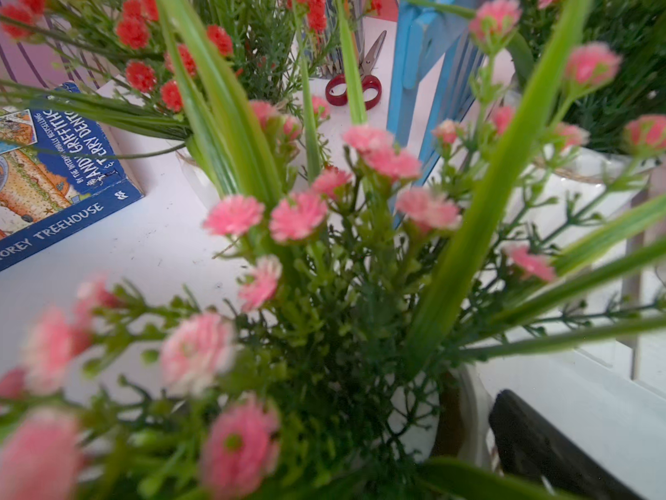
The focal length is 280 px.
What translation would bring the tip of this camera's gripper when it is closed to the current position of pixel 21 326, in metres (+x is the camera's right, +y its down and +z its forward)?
(-0.219, 0.000, 0.110)

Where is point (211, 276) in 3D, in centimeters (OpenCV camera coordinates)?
(-9.0, 1.8, 21.5)

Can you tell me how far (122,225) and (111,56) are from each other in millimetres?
173

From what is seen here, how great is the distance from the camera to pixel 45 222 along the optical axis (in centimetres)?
22.3

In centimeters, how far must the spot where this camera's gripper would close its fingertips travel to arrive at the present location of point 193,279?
16.4

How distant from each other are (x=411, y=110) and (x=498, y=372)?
0.15 metres

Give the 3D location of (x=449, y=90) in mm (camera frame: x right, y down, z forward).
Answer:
(73, -93, 168)

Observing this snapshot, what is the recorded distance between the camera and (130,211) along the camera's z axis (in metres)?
0.25

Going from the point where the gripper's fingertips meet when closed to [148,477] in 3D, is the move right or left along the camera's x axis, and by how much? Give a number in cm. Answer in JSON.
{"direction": "left", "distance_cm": 3.5}

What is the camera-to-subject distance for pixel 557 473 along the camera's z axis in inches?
2.47

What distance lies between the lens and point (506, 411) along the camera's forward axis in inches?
3.26

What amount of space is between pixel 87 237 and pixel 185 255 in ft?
0.28

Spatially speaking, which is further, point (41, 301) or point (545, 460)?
point (41, 301)

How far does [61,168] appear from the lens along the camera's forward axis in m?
0.24

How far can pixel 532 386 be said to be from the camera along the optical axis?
0.541ft

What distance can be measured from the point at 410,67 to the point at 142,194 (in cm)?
25.0

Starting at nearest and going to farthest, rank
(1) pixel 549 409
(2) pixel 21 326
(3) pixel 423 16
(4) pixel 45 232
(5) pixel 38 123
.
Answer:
(3) pixel 423 16 → (1) pixel 549 409 → (2) pixel 21 326 → (4) pixel 45 232 → (5) pixel 38 123

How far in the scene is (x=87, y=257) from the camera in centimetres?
22.9

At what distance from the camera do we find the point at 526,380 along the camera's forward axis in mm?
167

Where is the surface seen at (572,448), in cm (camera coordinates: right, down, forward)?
(5.8, 4.5, 6.5)

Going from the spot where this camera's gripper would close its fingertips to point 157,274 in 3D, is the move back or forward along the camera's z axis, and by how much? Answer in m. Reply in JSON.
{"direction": "forward", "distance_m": 0.123}

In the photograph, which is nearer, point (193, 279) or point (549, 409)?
point (549, 409)

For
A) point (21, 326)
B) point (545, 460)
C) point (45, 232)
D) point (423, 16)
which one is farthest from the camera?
point (45, 232)

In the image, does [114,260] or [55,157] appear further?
[55,157]

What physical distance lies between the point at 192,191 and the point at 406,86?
215 mm

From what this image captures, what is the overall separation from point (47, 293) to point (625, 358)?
390 millimetres

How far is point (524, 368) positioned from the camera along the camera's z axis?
6.69 inches
